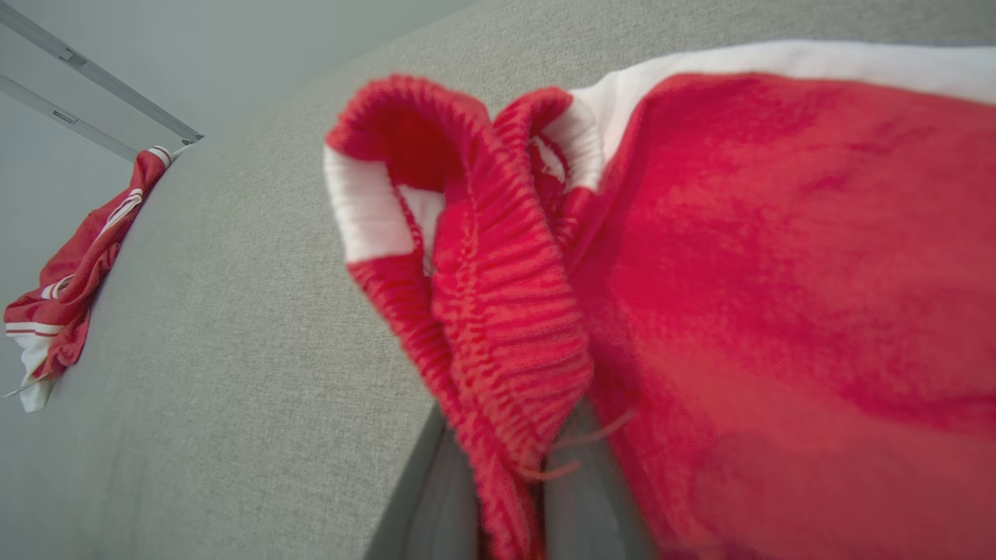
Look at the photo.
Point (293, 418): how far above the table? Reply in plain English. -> Measured up from the table, point (293, 418) is at 0.0 cm.
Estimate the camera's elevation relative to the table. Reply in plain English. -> The lens's height over the table is 13.4 cm.
